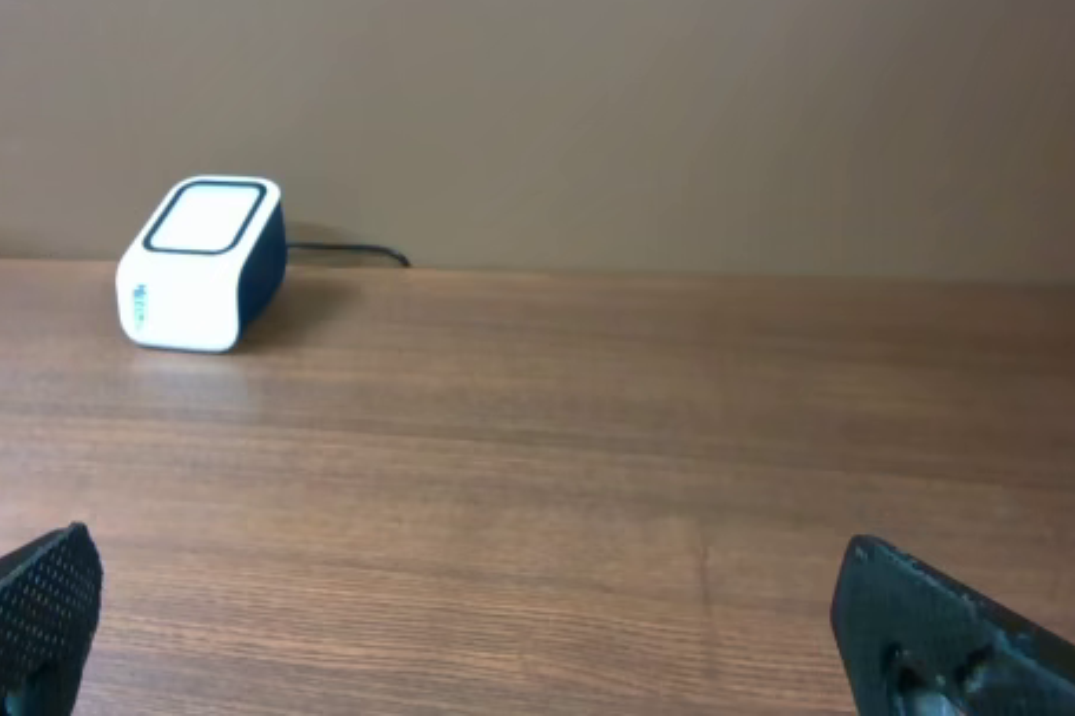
> The white barcode scanner: how wide?
11.0 cm wide.
> What's the z-distance of the white barcode scanner from the camera?
It's about 50.7 cm away.
